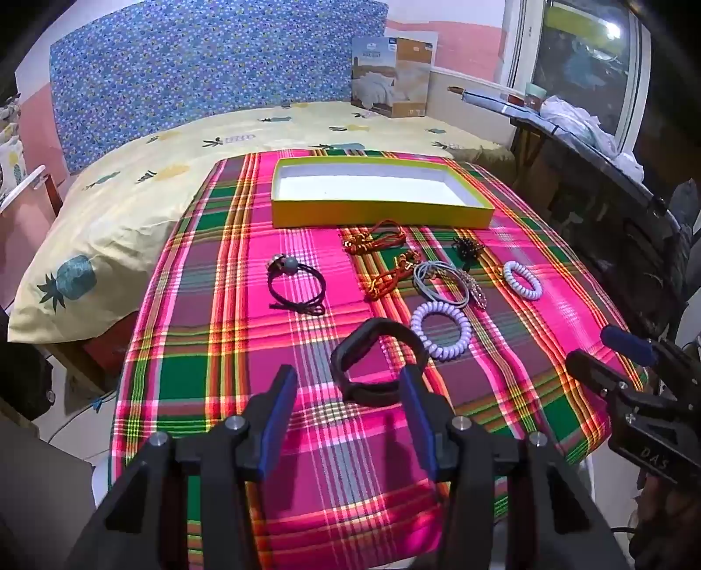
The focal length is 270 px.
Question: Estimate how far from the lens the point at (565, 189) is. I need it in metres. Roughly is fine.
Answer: roughly 0.94 m

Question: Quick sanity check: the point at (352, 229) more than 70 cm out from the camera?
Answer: no

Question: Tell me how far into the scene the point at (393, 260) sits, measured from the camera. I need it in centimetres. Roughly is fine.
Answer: roughly 26 cm

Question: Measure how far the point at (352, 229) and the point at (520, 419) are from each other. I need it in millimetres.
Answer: roughly 242 mm

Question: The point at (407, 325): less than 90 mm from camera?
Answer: no

